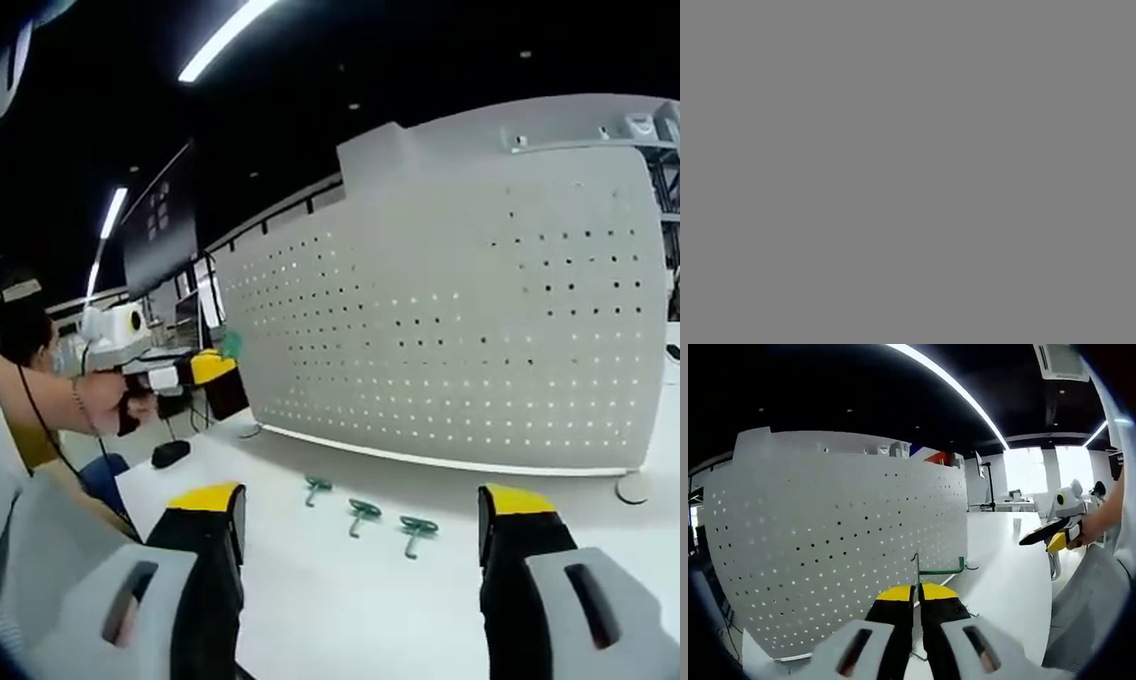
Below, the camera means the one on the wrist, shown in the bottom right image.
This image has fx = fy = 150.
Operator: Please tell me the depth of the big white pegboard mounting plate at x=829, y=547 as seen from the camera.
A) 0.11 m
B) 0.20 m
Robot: B
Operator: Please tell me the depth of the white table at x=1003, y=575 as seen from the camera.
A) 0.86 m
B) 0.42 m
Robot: B
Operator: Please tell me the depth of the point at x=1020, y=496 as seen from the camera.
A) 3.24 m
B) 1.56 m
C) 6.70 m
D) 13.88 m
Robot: A
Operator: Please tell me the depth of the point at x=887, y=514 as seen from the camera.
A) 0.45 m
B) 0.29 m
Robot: B
